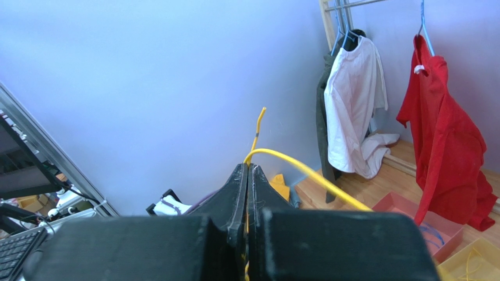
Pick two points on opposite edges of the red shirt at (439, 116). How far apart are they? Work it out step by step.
Real span ≈ 40.1 cm
Edge pixels: (426, 42), (458, 223)
Apparent span = √((458 - 426)² + (223 - 42)²) = 184 px
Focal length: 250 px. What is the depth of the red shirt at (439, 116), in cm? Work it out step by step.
Distance from the camera = focal length × real span / apparent span = 250 × 40.1 / 184 = 54.5 cm
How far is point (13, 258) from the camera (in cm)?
58.4
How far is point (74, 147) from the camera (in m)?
0.715
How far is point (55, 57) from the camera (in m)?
0.637
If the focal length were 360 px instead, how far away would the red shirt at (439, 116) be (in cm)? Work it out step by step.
Distance from the camera = focal length × real span / apparent span = 360 × 40.1 / 184 = 78.5 cm
